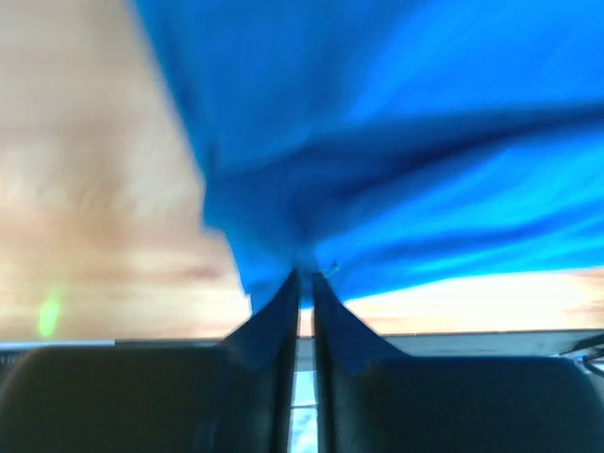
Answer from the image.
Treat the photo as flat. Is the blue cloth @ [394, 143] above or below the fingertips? above
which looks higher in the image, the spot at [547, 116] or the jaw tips the spot at [547, 116]
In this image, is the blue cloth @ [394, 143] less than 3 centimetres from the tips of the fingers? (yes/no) no
